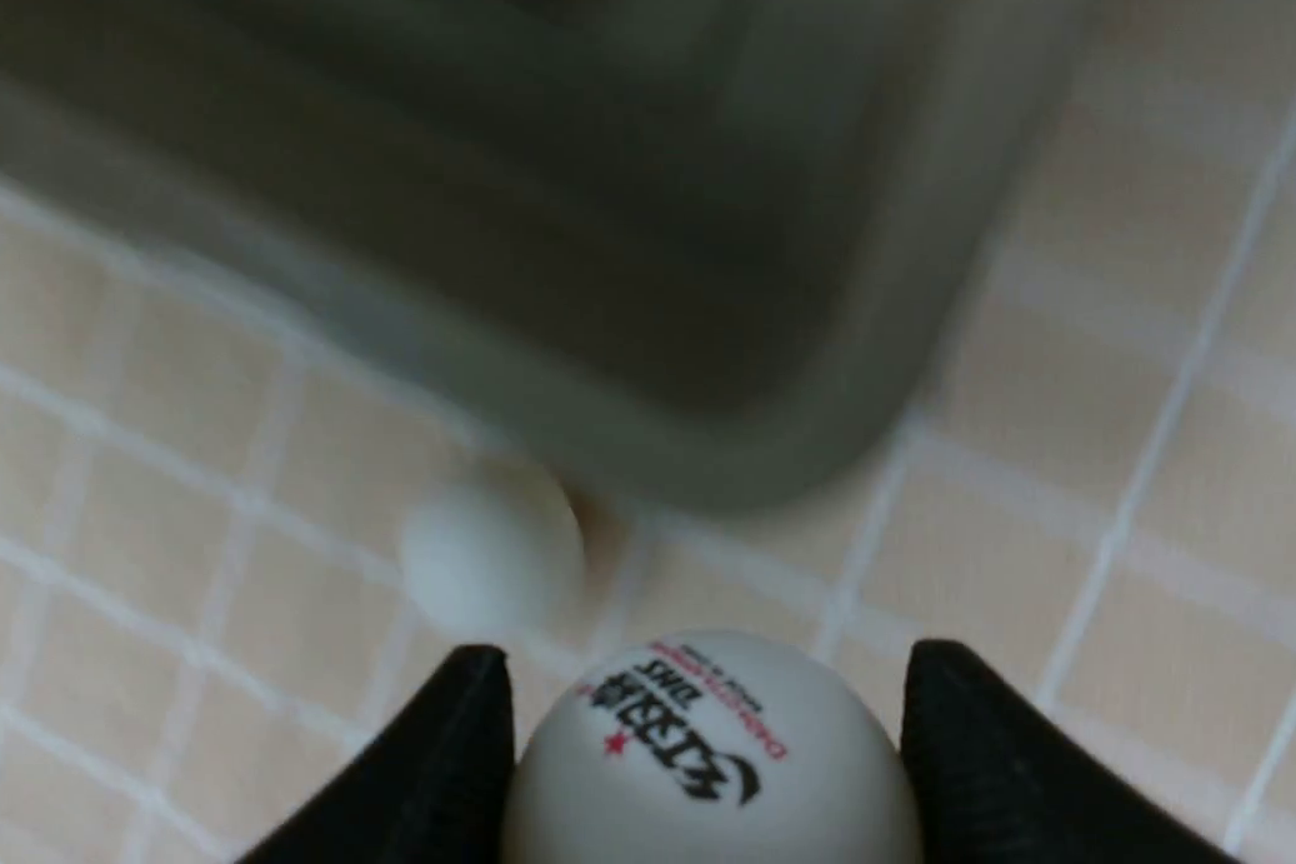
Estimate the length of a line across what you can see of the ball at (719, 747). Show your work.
Physical size ≈ 3.4 cm
Endpoints: (528, 747), (892, 747)
Size in pixels = 892 - 528 = 364 px
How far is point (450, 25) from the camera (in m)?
0.273
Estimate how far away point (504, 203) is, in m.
0.274
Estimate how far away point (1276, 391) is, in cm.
24.8
